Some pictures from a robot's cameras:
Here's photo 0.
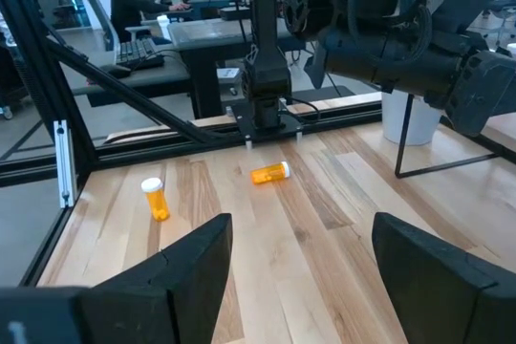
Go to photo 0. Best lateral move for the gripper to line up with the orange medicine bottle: left.
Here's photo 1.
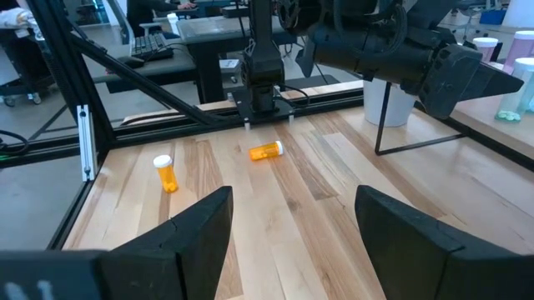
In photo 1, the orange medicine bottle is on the left.
